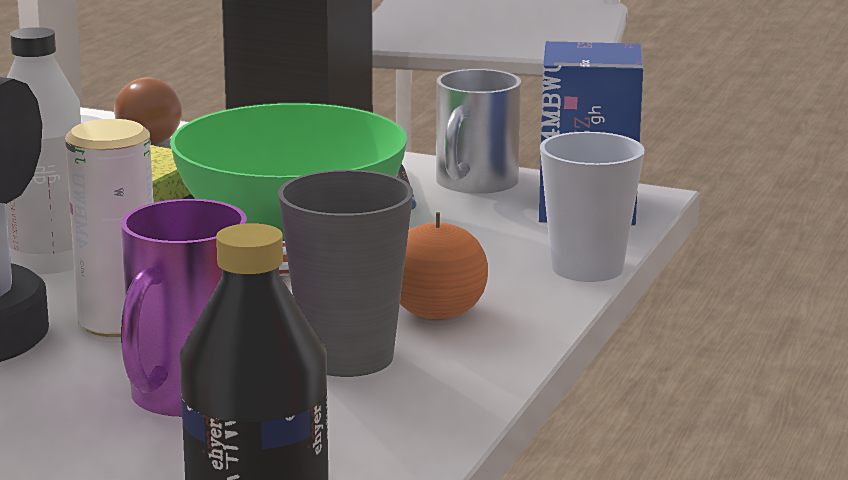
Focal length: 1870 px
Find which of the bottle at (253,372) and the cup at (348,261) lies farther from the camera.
The cup
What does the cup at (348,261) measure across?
2.7 in
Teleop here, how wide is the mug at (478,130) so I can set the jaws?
2.6 in
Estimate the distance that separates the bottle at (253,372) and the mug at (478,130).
25.1 in
